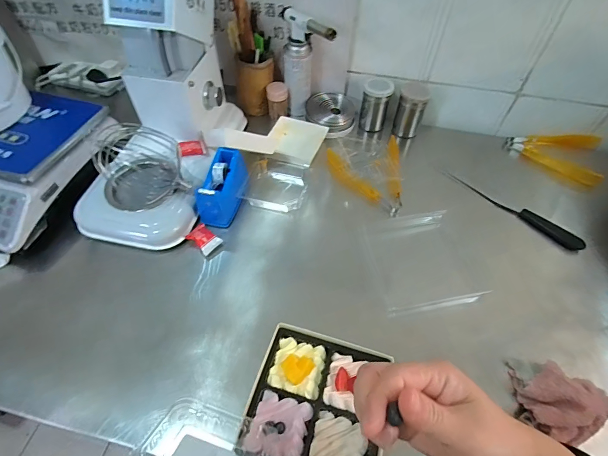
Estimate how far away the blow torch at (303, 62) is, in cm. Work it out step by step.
Endpoints: (327, 25), (290, 116)
Actual size ≈ 22.4 cm
Size in pixels = √((327 - 290)² + (116 - 25)²) = 98 px
Focal length ≈ 350 px
Distance = focal length × actual size / size in pixels = 350 × 22.4 / 98 = 80.0 cm
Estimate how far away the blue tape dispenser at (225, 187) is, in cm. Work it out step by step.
Endpoints: (239, 151), (203, 223)
Actual size ≈ 15.7 cm
Size in pixels = √((239 - 203)² + (223 - 151)²) = 80 px
Distance = focal length × actual size / size in pixels = 350 × 15.7 / 80 = 68.7 cm
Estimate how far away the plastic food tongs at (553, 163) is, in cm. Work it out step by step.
Endpoints: (503, 143), (599, 143)
Actual size ≈ 22.1 cm
Size in pixels = 599 - 503 = 96 px
Distance = focal length × actual size / size in pixels = 350 × 22.1 / 96 = 80.6 cm
